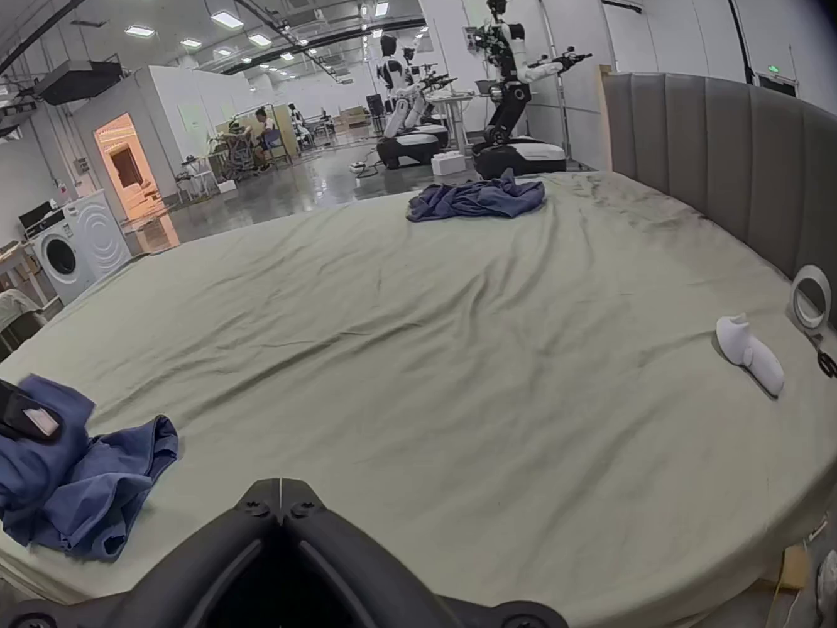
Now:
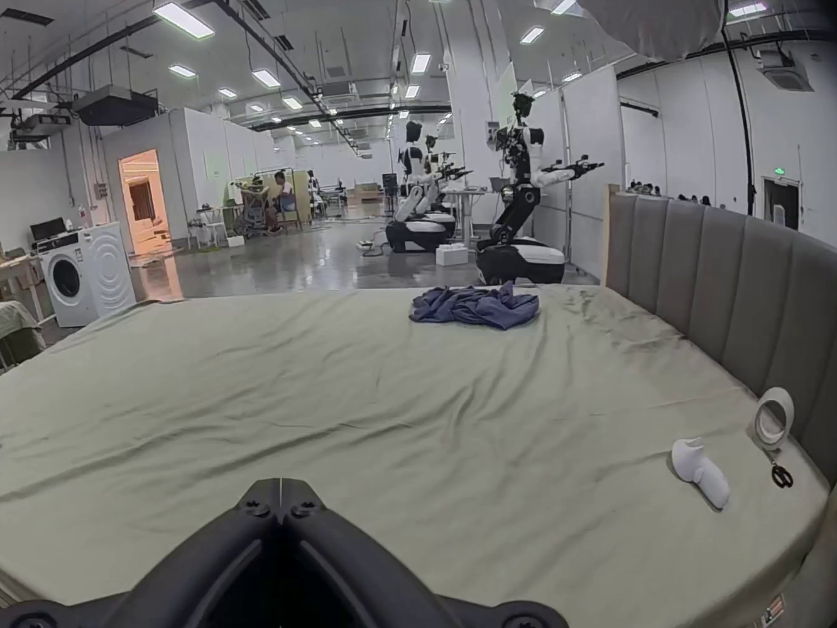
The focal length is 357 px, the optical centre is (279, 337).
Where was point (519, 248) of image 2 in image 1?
[517, 147]
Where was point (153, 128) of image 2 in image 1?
[121, 93]
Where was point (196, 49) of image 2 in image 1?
[148, 6]
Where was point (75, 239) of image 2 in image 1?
[61, 216]
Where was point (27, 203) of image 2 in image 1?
[10, 196]
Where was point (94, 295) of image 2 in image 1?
[91, 266]
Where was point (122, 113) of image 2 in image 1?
[87, 85]
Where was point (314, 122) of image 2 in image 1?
[286, 55]
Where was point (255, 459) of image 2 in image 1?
[251, 384]
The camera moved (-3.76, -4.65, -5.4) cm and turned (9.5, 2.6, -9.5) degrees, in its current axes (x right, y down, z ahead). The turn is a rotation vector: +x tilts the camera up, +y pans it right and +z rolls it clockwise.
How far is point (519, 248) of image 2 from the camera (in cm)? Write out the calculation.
In image 1: (517, 147)
Lens distortion: too large to triangulate
Depth ≈ 220.5 cm
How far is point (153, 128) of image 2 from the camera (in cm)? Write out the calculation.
In image 1: (121, 93)
Lens distortion: too large to triangulate
Depth ≈ 664.2 cm
